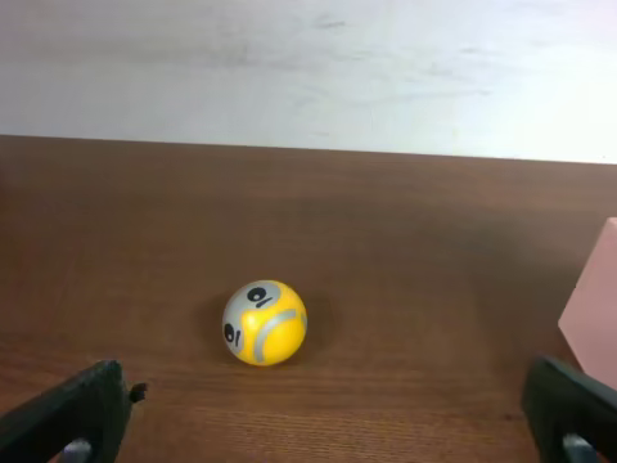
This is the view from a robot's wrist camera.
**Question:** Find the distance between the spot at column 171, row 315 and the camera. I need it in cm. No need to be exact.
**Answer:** It's about 34 cm away.

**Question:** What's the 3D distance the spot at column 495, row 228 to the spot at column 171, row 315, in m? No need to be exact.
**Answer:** About 0.34 m, straight-line.

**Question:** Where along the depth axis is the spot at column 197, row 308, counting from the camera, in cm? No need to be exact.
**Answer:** Estimated at 35 cm.

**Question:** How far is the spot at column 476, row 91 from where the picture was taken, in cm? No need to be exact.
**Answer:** The spot at column 476, row 91 sits about 55 cm away.

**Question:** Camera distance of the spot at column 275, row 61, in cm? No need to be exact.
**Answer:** Maybe 56 cm.

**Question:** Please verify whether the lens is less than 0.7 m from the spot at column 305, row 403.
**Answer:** Yes.

